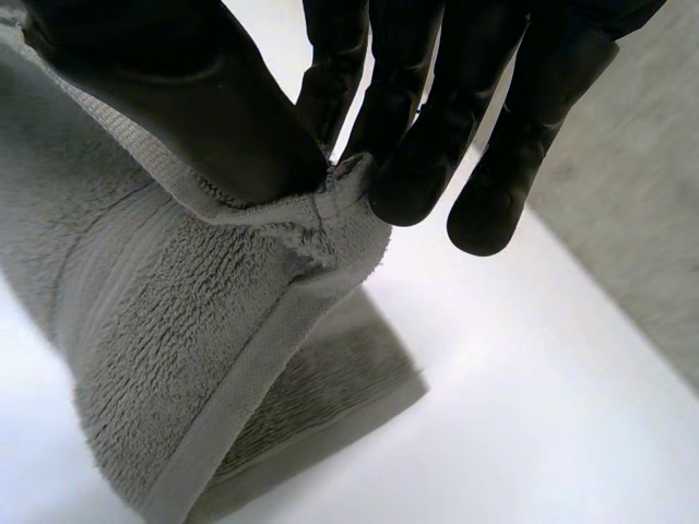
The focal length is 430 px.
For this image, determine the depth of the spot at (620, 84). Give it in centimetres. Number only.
54.6
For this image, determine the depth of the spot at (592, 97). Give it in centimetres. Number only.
57.1
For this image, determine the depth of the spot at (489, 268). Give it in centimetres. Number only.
47.9
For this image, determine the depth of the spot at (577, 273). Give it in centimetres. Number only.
59.9
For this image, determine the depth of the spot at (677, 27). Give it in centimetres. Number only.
49.9
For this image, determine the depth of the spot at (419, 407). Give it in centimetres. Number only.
30.3
